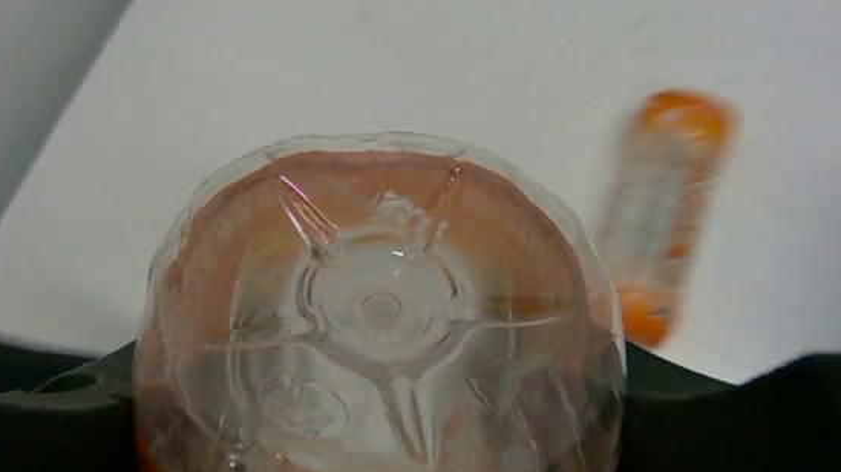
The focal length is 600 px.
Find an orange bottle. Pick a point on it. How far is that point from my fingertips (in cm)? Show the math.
Where the fingertips would meet: pixel (376, 268), depth ~ 14.9 cm
Orange bottle: pixel (680, 131), depth ~ 41.3 cm
Ahead = object depth - fingertip depth = 41.3 - 14.9 = 26.4 cm
Right of the fingertips ~ 20.6 cm
Down from the fingertips ~ -5.3 cm
Total distance = sqrt(ahead**2 + right**2 + down**2) = sqrt(26.4**2 + 20.6**2 + (-5.3)**2) = 33.9 cm
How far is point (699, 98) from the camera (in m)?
0.420
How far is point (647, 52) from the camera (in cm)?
50.1
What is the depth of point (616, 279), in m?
0.392
